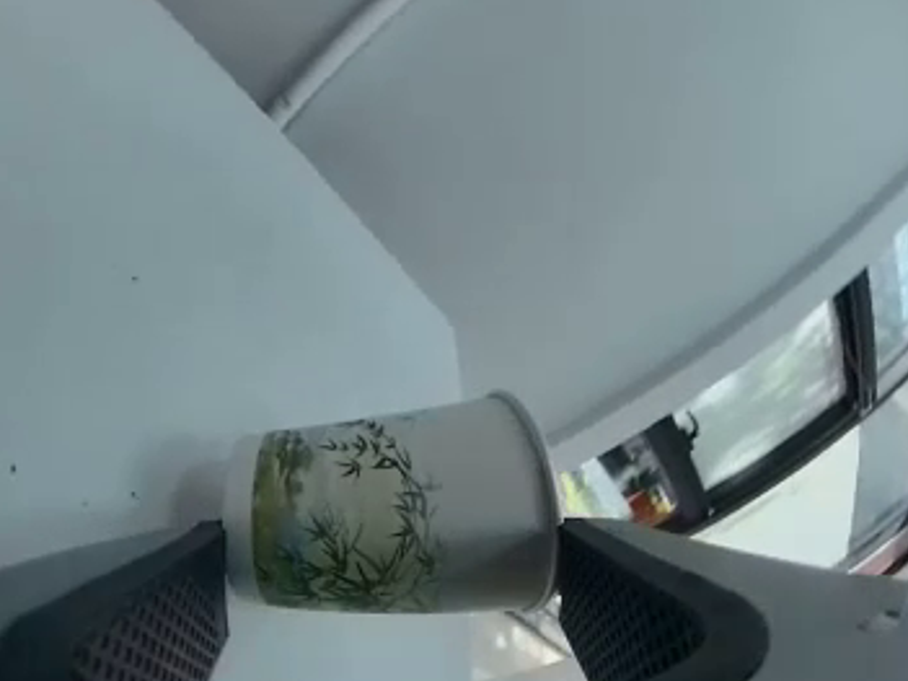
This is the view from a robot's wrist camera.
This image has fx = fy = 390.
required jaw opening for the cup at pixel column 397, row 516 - 3.9 centimeters
